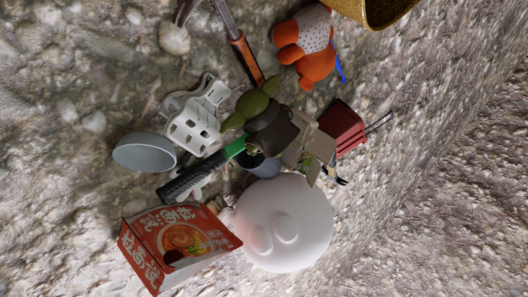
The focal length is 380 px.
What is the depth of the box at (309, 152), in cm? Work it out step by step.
Edge pixels: (308, 115), (309, 185)
Physical size ≈ 17.3 cm
Size in pixels = √((309 − 308)² + (185 − 115)²) = 70 px
Distance = focal length × physical size / size in pixels = 380 × 17.3 / 70 = 93.9 cm
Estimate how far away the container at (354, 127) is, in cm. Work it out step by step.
Edge pixels: (336, 150), (393, 115)
Physical size ≈ 19.8 cm
Size in pixels = √((393 − 336)² + (150 − 115)²) = 67 px
Distance = focal length × physical size / size in pixels = 380 × 19.8 / 67 = 112.3 cm
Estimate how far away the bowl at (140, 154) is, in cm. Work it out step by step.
Edge pixels: (112, 151), (176, 159)
Physical size ≈ 11.2 cm
Size in pixels = √((176 − 112)² + (159 − 151)²) = 64 px
Distance = focal length × physical size / size in pixels = 380 × 11.2 / 64 = 66.5 cm
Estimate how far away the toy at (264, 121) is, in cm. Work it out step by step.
Edge pixels: (279, 74), (248, 154)
Physical size ≈ 17.5 cm
Size in pixels = √((279 − 248)² + (154 − 74)²) = 86 px
Distance = focal length × physical size / size in pixels = 380 × 17.5 / 86 = 77.3 cm
